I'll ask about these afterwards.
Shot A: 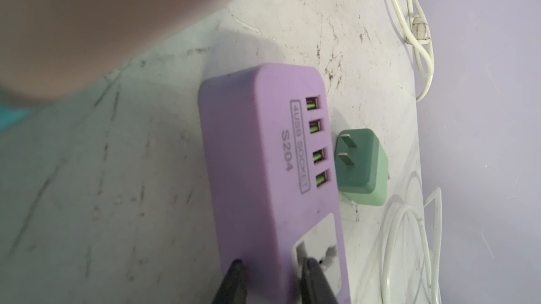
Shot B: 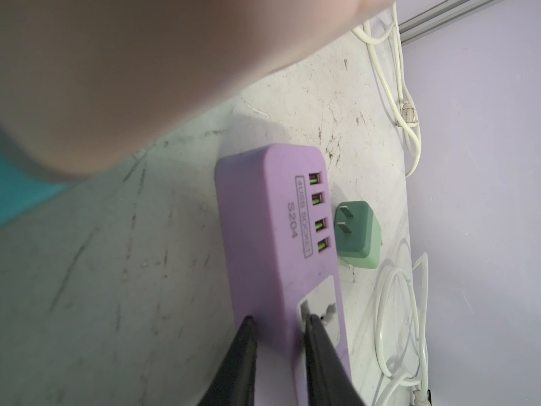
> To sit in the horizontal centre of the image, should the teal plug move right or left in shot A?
Left.
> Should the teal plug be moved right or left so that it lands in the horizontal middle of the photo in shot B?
Left.
